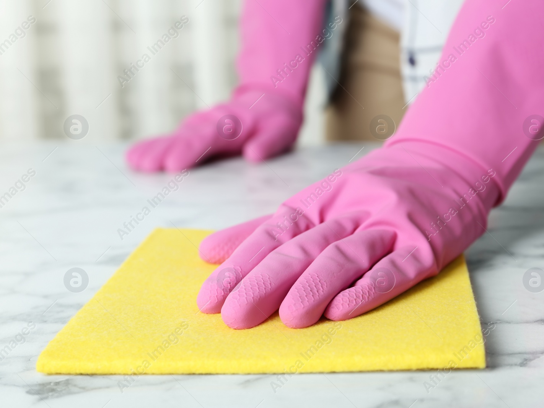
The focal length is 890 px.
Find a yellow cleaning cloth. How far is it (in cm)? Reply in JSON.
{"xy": [207, 345], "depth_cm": 39.3}
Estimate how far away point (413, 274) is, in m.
0.435
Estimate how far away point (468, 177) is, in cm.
49.3
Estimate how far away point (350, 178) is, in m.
0.485
